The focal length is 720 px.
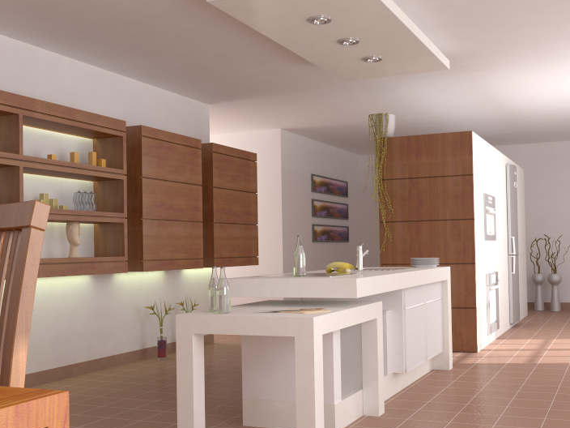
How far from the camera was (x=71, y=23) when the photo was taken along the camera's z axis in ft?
16.2

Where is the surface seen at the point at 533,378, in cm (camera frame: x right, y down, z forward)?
(177, 117, 499)

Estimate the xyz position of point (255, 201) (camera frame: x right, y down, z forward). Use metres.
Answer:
(-0.31, -0.13, 7.72)

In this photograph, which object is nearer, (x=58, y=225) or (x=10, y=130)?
(x=10, y=130)

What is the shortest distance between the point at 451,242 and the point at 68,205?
330 centimetres

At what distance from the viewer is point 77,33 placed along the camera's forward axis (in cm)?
517

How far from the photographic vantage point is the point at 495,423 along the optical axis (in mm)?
3763

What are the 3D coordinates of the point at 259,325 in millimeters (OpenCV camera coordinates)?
(-118, 520, 3353)

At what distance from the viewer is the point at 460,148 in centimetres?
646

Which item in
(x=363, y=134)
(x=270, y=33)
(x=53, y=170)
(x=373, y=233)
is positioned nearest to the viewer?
(x=270, y=33)

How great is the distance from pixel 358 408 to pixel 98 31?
3.12 m

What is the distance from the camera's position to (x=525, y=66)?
6135mm

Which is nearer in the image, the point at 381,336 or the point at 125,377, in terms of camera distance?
the point at 381,336

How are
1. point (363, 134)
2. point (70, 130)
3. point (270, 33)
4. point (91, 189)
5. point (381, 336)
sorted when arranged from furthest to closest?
point (363, 134)
point (91, 189)
point (70, 130)
point (270, 33)
point (381, 336)

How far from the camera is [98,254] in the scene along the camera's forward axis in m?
5.83

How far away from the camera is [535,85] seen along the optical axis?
22.5 feet

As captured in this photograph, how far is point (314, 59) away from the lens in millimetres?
5348

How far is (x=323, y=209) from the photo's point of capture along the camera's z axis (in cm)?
1035

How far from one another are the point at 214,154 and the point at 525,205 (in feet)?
18.7

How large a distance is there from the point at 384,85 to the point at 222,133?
3224 millimetres

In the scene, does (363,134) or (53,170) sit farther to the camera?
(363,134)

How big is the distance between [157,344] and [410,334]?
2.66 m

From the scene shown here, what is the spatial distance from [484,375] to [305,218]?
4.90 m
